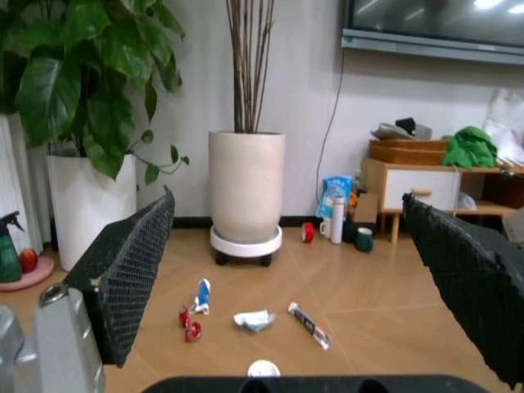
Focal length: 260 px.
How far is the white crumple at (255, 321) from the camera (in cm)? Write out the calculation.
Actual size ≈ 14.1 cm
Edges: (235, 324), (274, 319)
Size in pixels = √((274 - 235)² + (324 - 319)²) = 39 px
Depth = focal length · actual size / size in pixels = 260 · 14.1 / 39 = 94.0 cm
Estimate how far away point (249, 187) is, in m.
1.24
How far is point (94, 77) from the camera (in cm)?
110.2
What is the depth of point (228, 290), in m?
1.16
